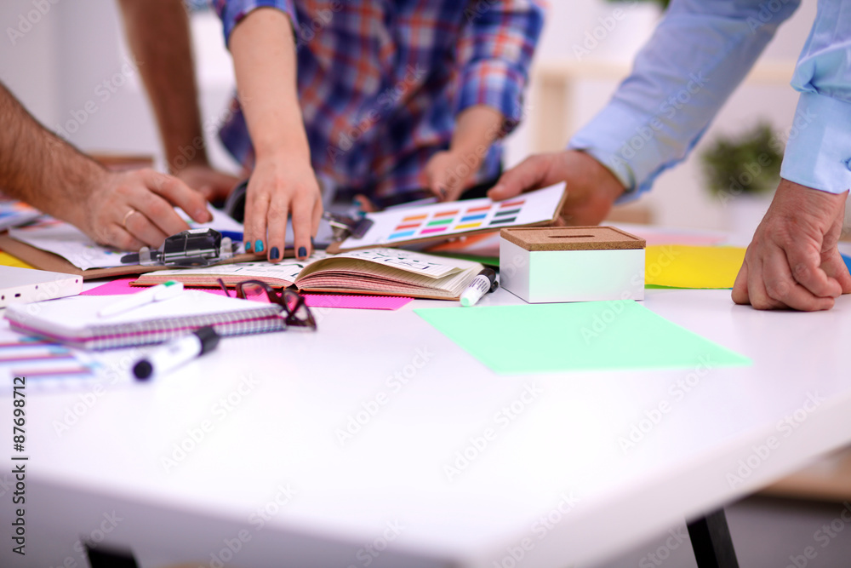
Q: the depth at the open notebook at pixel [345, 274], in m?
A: about 0.843 metres
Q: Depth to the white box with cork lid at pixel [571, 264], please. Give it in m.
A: about 0.818 metres
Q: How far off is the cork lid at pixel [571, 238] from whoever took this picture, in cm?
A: about 83.8 centimetres
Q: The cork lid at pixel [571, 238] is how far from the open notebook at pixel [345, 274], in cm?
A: about 19.6 centimetres
